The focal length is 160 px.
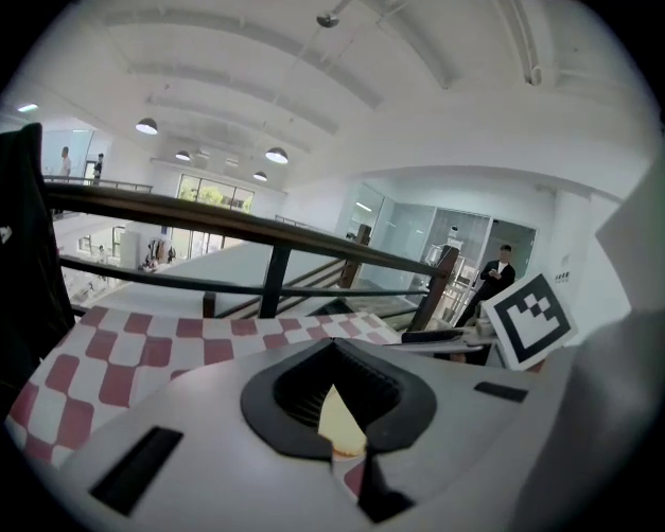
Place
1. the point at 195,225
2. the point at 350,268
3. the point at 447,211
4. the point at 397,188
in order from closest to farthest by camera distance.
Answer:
the point at 195,225, the point at 350,268, the point at 447,211, the point at 397,188

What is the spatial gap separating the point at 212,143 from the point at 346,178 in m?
4.81

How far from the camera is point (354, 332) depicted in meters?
0.53

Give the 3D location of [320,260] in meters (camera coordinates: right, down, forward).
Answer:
(-0.162, -0.081, 2.203)

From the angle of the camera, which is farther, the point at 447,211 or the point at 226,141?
the point at 226,141

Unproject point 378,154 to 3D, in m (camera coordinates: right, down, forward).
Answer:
(0.730, -1.785, 2.187)

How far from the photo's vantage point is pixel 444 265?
4.461ft

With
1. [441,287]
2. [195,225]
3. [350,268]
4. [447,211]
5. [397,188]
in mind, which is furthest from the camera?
[397,188]

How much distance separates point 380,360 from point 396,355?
0.01 meters

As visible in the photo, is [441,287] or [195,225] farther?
[441,287]

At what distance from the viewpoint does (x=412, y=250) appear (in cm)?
349.5

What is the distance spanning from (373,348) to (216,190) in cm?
704.5

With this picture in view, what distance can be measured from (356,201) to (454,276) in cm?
261.0

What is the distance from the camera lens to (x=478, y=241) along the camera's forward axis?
7.971 ft

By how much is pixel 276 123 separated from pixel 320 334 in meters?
4.86

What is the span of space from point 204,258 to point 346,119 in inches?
148.61

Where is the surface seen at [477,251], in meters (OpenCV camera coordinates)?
(2.789, -0.263, 2.449)

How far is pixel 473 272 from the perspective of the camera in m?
2.53

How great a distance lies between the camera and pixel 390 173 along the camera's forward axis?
214.1 cm

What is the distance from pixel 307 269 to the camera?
213.5 centimetres

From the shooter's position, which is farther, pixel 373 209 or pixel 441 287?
pixel 373 209

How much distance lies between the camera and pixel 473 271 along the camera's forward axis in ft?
8.31

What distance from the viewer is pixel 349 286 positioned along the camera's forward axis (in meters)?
2.58
